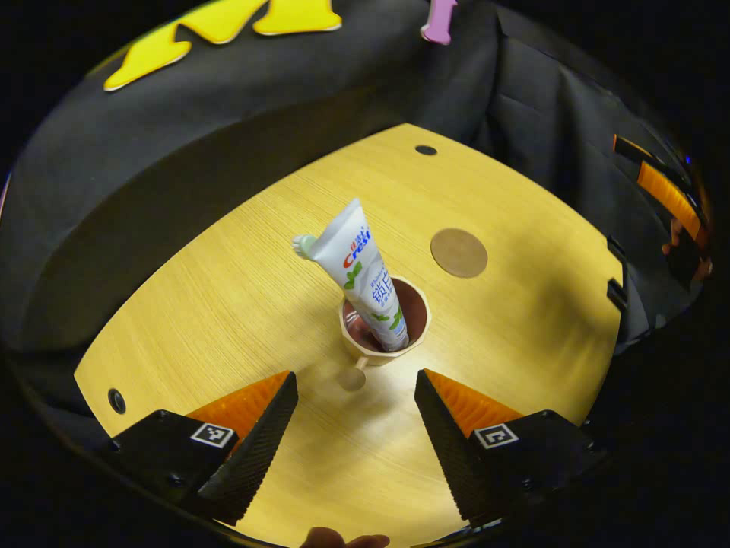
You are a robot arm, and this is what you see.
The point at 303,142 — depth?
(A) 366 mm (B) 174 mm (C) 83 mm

A

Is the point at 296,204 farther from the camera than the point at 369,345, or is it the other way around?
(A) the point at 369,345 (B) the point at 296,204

B

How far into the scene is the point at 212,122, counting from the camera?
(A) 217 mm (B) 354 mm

A

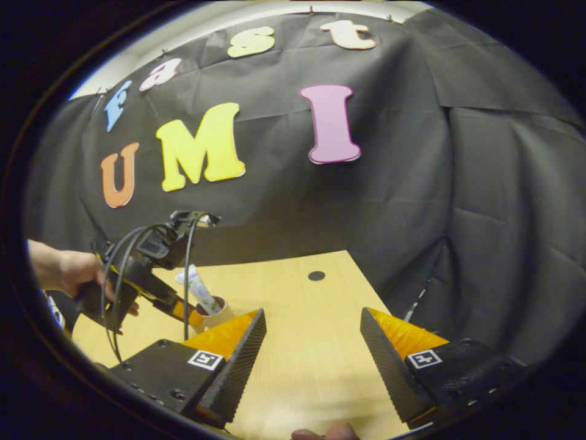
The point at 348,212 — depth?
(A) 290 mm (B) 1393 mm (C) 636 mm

C

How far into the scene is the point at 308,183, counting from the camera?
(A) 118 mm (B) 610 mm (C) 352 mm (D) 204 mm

B

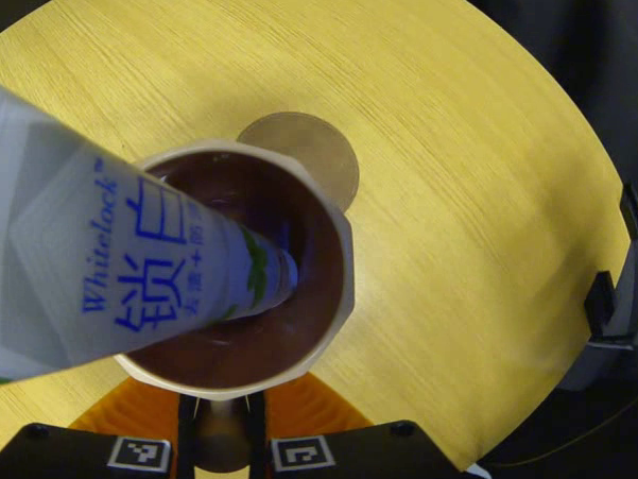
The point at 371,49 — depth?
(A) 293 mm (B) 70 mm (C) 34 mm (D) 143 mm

A

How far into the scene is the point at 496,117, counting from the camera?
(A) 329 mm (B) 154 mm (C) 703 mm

A

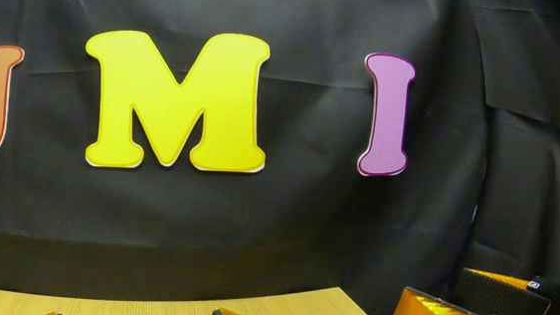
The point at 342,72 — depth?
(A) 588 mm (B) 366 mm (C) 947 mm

A

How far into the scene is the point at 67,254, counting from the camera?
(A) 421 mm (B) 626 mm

A

